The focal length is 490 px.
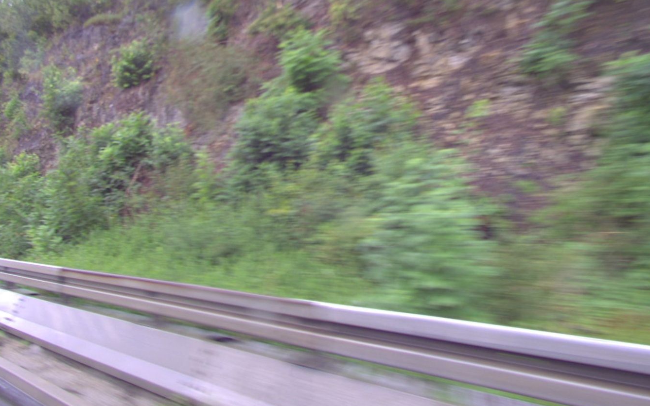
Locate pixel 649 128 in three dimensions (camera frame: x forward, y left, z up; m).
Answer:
(6.35, -4.10, 0.92)

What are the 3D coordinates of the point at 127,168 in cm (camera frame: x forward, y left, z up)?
(1419, 586, 99)

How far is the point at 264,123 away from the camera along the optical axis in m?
9.97

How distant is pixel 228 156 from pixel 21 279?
16.4 feet

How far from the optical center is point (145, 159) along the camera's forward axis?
14.4 meters

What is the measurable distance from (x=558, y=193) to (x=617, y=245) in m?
0.91

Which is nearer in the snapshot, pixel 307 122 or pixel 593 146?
pixel 593 146

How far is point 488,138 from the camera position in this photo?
833cm

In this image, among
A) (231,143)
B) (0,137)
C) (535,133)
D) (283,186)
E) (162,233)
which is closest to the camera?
(535,133)

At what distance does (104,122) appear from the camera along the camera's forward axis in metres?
17.5

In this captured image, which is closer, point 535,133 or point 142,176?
point 535,133

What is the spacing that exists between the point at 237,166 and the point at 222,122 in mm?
1958

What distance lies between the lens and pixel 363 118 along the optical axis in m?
9.64

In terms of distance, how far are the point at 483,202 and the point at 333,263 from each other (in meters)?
2.48

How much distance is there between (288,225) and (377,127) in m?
2.78

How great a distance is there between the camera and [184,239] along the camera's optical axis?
8602 mm

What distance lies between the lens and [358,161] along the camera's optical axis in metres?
8.60

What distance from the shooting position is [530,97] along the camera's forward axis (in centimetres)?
855

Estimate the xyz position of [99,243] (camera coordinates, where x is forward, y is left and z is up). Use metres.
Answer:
(10.94, 5.19, -0.89)

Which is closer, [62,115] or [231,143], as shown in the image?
[231,143]

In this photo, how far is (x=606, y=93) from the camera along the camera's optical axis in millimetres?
7806

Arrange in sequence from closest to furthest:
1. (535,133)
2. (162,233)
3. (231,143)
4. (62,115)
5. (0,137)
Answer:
(535,133), (162,233), (231,143), (62,115), (0,137)

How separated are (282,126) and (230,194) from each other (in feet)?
5.41
